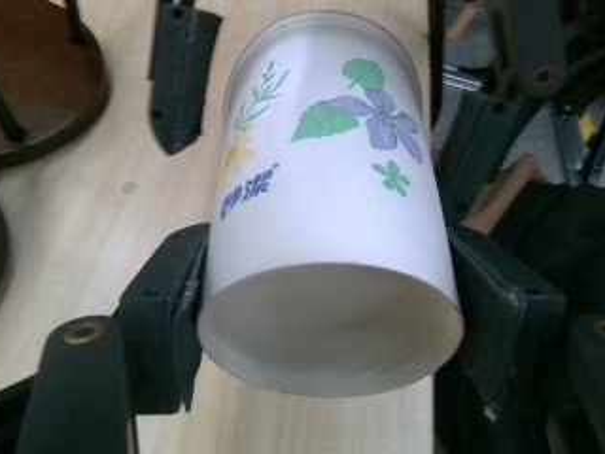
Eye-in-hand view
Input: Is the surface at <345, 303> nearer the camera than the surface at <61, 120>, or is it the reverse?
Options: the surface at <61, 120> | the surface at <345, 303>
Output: the surface at <345, 303>
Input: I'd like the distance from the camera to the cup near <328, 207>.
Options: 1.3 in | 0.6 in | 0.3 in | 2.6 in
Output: 2.6 in
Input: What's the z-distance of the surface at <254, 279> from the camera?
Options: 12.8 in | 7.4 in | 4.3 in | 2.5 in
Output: 2.5 in
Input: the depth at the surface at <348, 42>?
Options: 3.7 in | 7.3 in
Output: 3.7 in
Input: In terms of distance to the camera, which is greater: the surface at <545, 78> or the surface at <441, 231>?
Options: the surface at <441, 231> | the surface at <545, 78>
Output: the surface at <545, 78>
